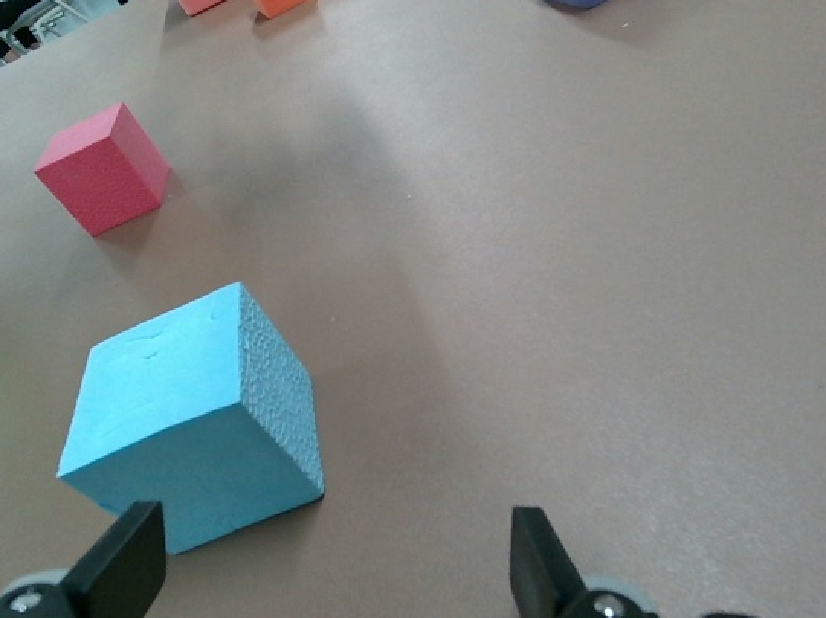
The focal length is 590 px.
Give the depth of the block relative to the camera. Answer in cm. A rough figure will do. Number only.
17

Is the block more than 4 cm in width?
yes

